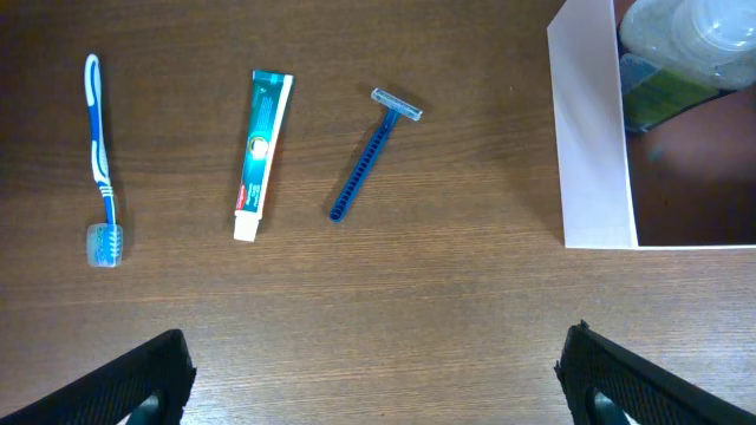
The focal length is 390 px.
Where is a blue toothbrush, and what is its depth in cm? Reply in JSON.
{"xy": [106, 231], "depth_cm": 31.7}
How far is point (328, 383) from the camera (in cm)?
31.0
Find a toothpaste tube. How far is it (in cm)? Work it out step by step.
Location: (272, 84)
Endpoints: (247, 240), (273, 73)
Span in pixels = sqrt((273 - 247)^2 + (240 - 73)^2) = 169 px
Physical span: about 14.4 cm
Distance from the camera = focal length * physical span / span in pixels = 390 * 14.4 / 169 = 33.2 cm
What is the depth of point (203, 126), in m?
0.334
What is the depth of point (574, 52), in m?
0.276
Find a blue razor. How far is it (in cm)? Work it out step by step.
Location: (397, 106)
Endpoints: (334, 221), (398, 100)
Span in pixels = sqrt((398 - 334)^2 + (221 - 100)^2) = 137 px
Physical span: about 11.2 cm
Distance from the camera = focal length * physical span / span in pixels = 390 * 11.2 / 137 = 31.9 cm
